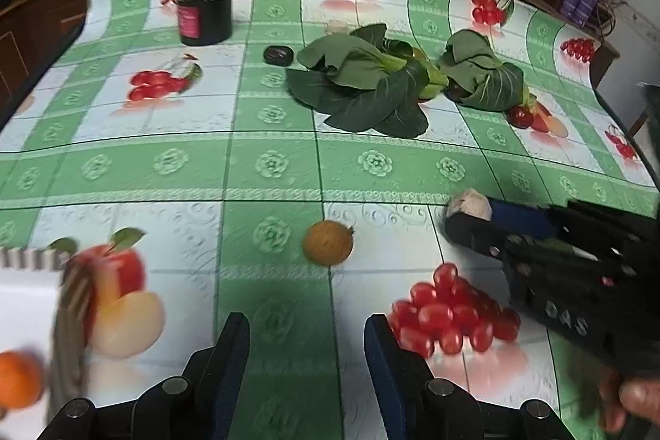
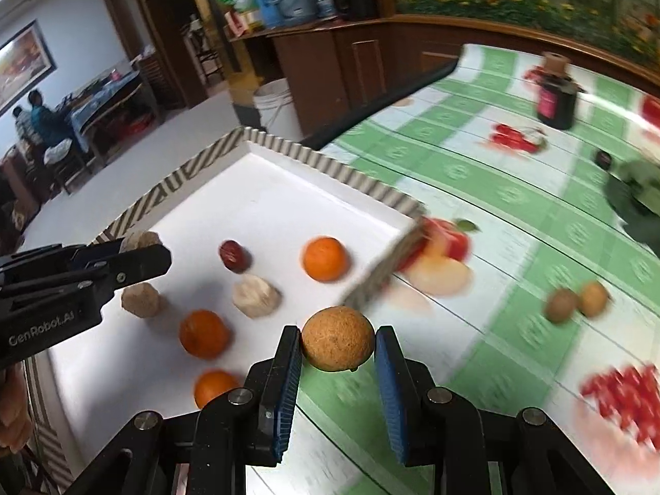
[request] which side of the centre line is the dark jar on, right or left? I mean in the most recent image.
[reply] right
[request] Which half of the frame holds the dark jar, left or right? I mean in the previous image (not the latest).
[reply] left
